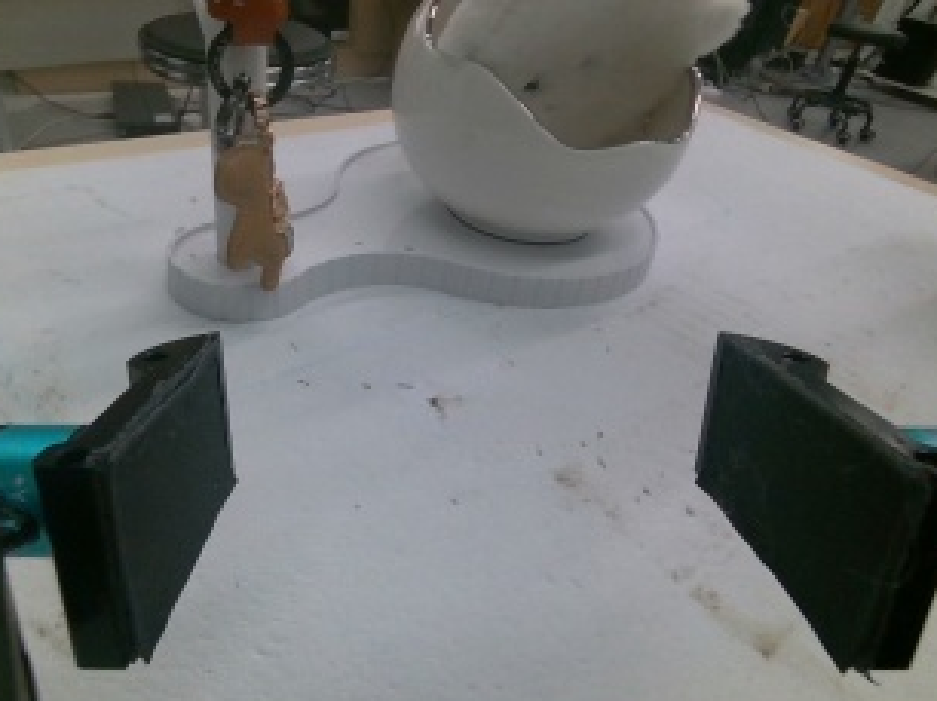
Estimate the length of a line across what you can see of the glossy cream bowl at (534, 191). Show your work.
True size: about 12.4 cm
Edges: (393, 98), (671, 173)
Apparent size = sqrt((671 - 393)^2 + (173 - 98)^2) = 288 px
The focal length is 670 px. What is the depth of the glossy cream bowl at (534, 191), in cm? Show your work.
Depth = focal length * true size / apparent size = 670 * 12.4 / 288 = 28.8 cm
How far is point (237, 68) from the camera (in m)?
0.219
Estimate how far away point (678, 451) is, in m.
0.231
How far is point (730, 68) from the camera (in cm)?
365.3
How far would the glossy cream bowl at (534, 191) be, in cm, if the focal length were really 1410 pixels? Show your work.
Depth = focal length * true size / apparent size = 1410 * 12.4 / 288 = 60.7 cm
